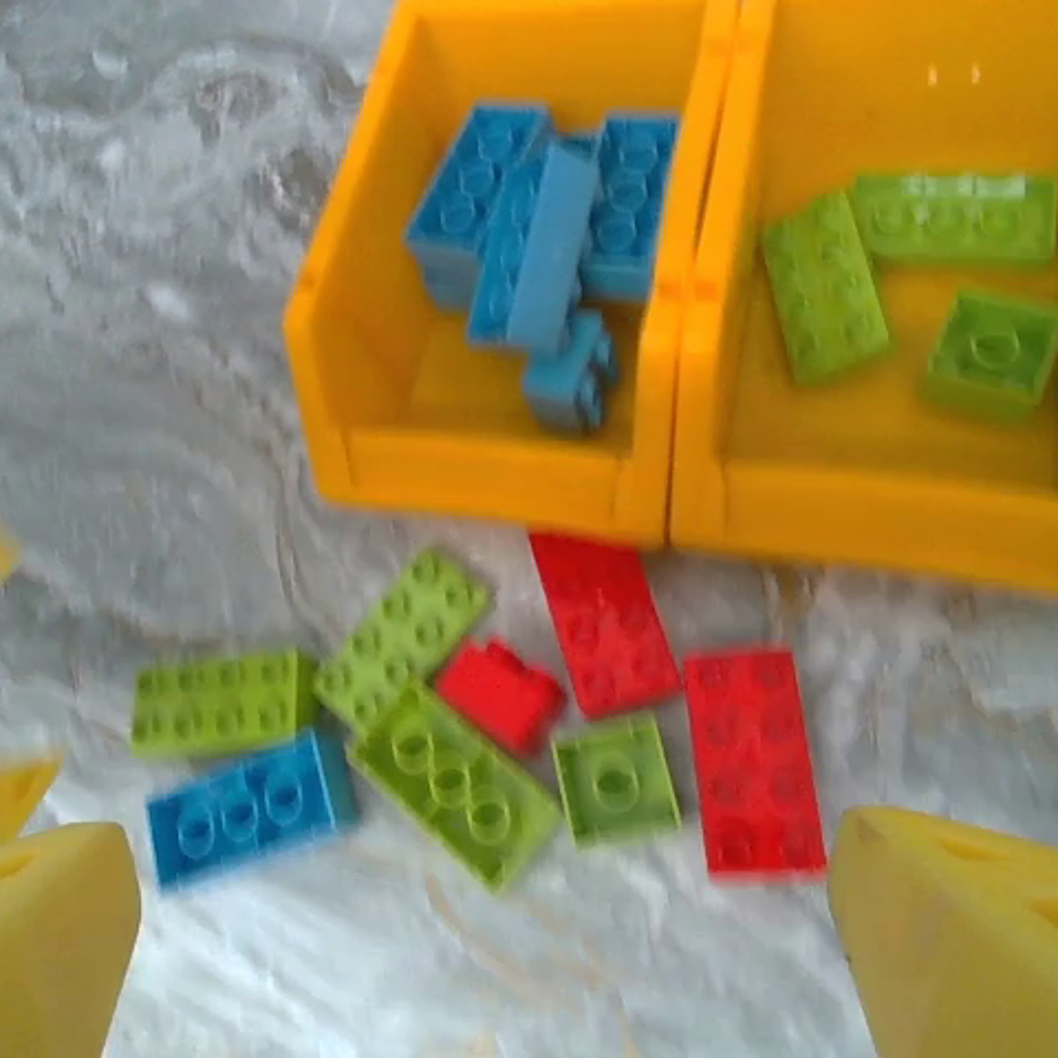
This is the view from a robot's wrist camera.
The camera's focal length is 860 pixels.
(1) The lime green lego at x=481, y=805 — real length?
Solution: I make the lime green lego at x=481, y=805 about 0.064 meters.
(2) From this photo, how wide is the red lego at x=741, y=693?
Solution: Best guess: 0.031 meters.
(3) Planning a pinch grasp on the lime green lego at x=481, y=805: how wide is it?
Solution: Roughly 0.033 meters.
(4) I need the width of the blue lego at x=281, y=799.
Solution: About 0.031 meters.
